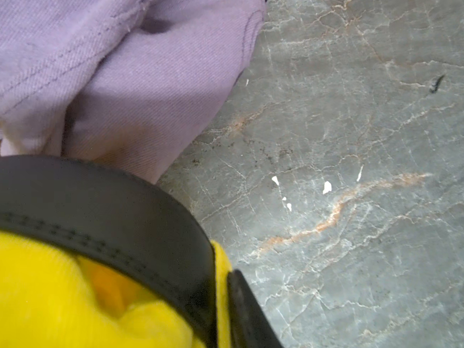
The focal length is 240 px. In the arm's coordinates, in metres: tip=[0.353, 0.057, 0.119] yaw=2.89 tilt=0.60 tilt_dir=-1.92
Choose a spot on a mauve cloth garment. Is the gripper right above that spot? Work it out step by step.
Mauve cloth garment: pixel (3, 13)
Where the gripper would land: (202, 279)
Error right in the image ≈ -0.094 m
Error up in the image ≈ 0.108 m
Image right, in the arm's axes = (cos(yaw), sin(yaw)) = (cos(2.89), sin(2.89)) = (-0.969, 0.249)
Image up, in the arm's axes = (-sin(yaw), cos(yaw)) = (-0.249, -0.969)
Move = error right × image right + error up × image up = -0.094 × (-0.969, 0.249) + 0.108 × (-0.249, -0.969) = (0.064, -0.128) m
Goal = tip + move = (0.353, 0.057) + (0.064, -0.128) = (0.417, -0.071) m
Distance to move = √(0.064² + (-0.128)²) = 0.143 m
Lined up (within 0.02 m)? 0.143 ≥ 0.02, so no
